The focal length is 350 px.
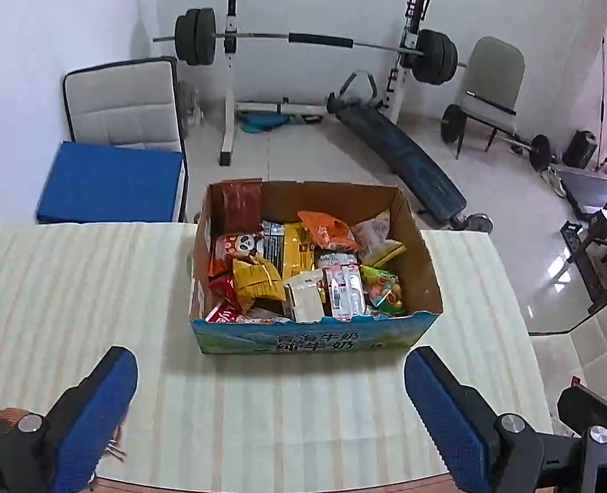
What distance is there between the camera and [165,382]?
43.5cm

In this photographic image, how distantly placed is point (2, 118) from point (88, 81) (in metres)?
0.360

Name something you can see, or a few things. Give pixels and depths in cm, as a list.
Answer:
- table (37,296): 48.1 cm

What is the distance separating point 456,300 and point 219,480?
48.3cm

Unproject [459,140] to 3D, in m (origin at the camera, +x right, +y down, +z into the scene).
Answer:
(1.031, -0.685, 2.073)

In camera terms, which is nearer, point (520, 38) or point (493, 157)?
point (520, 38)

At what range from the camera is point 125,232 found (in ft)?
1.945

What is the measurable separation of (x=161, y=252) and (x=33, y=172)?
60.3cm

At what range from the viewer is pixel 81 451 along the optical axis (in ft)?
0.214

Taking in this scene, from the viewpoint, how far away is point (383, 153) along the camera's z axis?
5.785 feet

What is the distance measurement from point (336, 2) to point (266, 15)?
0.407 meters

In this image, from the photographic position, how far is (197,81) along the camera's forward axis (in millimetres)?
1980

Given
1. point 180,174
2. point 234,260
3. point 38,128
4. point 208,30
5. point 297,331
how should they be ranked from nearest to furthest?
point 297,331
point 234,260
point 38,128
point 180,174
point 208,30

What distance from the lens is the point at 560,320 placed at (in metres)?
1.424

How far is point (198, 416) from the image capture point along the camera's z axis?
1.356 ft

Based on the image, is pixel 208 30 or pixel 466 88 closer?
pixel 208 30

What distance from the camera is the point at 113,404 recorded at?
0.087 m

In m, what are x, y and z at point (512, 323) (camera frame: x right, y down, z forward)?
(0.398, 0.142, 0.569)
